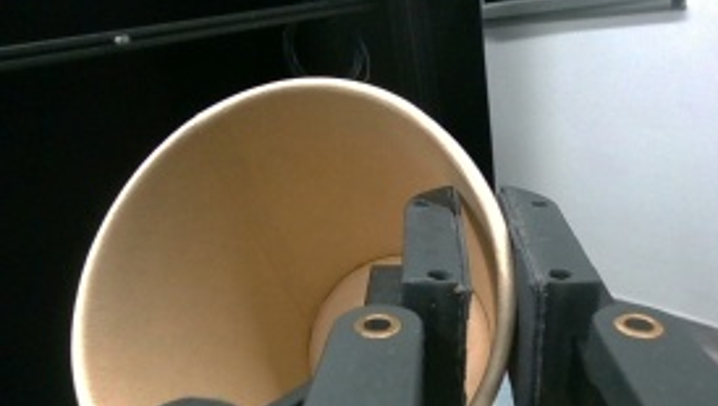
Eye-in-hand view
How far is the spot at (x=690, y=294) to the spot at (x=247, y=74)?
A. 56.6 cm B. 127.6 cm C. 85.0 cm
B
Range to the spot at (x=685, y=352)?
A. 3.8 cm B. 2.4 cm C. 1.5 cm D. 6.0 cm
D
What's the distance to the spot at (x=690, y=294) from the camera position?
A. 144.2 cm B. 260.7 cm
A
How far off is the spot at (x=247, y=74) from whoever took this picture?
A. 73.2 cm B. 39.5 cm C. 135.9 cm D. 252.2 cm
C
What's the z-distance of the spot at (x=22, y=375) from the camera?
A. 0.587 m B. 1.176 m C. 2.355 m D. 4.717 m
B
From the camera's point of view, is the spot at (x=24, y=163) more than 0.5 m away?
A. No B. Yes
B
